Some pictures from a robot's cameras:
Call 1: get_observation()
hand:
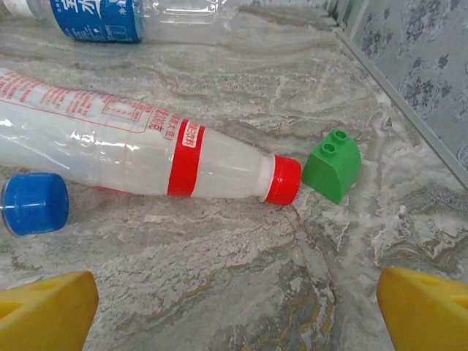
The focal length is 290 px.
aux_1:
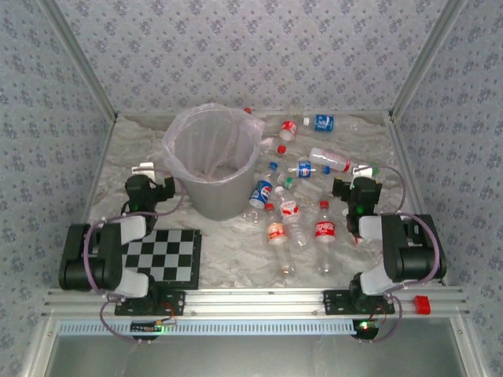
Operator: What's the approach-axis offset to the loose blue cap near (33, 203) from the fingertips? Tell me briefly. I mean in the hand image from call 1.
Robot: About 1.7 inches, forward only.
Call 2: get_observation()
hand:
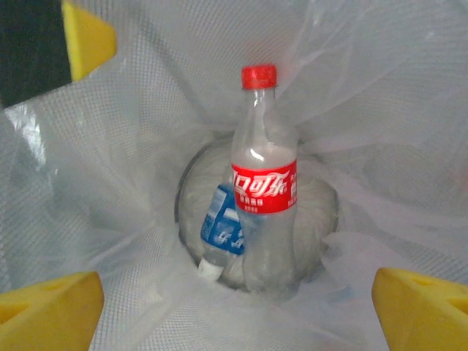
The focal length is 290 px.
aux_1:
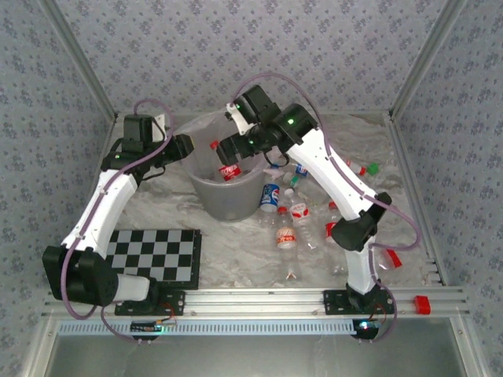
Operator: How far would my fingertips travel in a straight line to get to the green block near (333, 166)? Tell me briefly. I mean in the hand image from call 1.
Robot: 4.3 inches.
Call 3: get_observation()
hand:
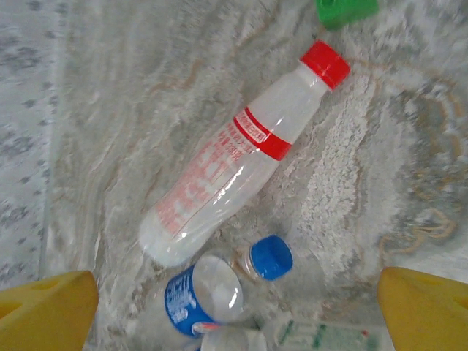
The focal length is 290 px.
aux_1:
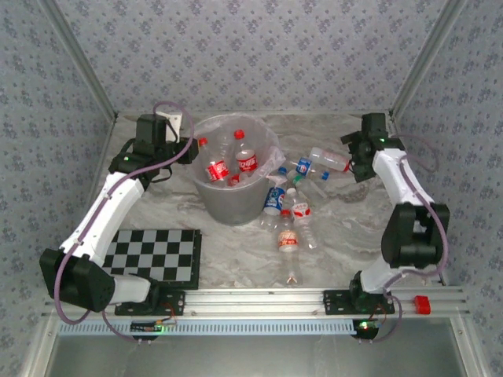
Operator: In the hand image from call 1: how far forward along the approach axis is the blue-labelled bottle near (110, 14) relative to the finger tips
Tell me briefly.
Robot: 8.6 inches ahead.
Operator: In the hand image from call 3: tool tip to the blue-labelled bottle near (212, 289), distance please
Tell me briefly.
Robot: 6.1 inches, roughly.
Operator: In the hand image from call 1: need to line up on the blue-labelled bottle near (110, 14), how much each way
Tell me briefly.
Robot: 4.4 inches left and 3.7 inches up, then it's aligned.
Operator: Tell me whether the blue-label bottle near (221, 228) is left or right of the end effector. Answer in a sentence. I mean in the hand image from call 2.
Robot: It's left for the blue-label bottle near (221, 228).
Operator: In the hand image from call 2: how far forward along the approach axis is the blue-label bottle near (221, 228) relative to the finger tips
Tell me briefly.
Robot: 8.2 inches from the fingertips.
